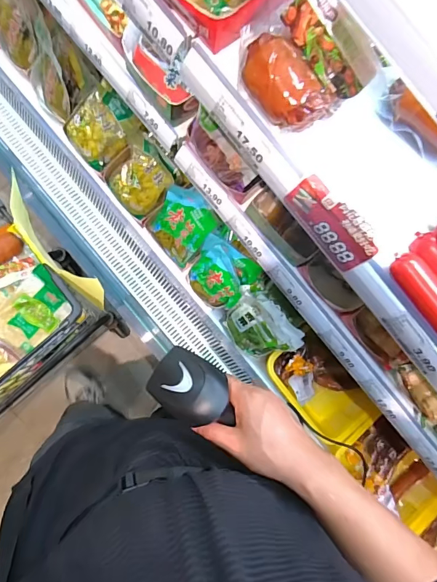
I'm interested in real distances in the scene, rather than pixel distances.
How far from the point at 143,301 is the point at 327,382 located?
0.544 meters

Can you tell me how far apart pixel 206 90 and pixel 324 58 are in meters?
0.134

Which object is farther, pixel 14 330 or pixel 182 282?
pixel 182 282

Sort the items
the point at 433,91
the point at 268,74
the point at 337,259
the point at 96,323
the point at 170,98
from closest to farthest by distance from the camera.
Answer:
1. the point at 433,91
2. the point at 268,74
3. the point at 337,259
4. the point at 170,98
5. the point at 96,323

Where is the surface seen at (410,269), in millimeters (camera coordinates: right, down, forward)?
(207, -24, 428)

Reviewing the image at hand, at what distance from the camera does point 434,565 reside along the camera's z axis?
13.86 inches

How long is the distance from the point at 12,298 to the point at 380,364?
2.510 feet

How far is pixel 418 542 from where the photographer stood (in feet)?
1.214

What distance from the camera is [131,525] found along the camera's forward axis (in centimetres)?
31.7

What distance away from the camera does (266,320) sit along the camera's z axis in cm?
85.9

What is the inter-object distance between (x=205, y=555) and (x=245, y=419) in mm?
167

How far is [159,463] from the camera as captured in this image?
420mm

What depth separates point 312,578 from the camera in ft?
0.881

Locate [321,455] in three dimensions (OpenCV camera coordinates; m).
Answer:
(0.105, 0.168, 0.404)

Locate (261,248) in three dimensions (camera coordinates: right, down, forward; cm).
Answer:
(7.8, -7.6, 70.8)

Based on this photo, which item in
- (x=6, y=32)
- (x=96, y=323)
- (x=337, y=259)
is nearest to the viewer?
(x=337, y=259)

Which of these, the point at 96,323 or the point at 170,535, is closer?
the point at 170,535

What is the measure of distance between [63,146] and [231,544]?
1054 mm

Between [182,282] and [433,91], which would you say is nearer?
[433,91]

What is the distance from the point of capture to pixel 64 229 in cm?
111.8

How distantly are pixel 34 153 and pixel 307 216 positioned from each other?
0.952 m

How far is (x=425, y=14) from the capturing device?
217mm

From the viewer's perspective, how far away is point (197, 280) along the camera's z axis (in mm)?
984
